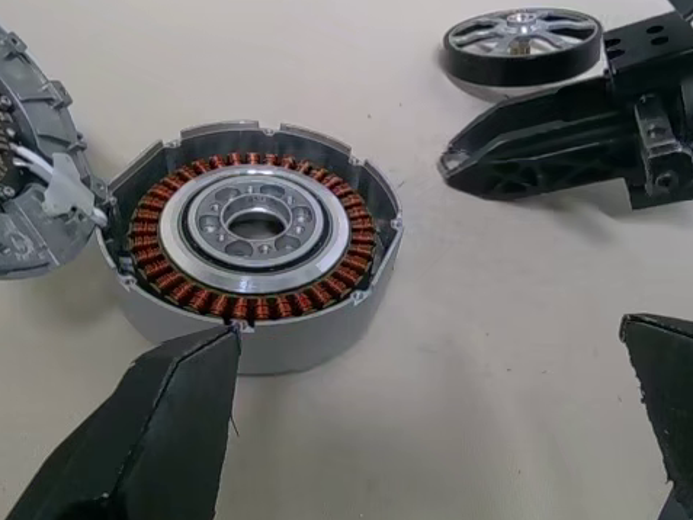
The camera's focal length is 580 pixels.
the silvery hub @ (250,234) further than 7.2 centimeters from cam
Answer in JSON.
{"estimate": true}
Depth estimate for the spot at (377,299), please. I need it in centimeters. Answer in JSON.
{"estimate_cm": 16.8}
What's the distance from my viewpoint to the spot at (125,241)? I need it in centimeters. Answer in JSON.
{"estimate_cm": 14.9}
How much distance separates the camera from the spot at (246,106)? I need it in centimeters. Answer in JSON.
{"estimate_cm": 24.5}
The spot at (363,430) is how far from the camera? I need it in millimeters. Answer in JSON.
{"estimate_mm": 151}
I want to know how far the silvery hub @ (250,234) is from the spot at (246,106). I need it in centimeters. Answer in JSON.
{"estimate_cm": 10.2}
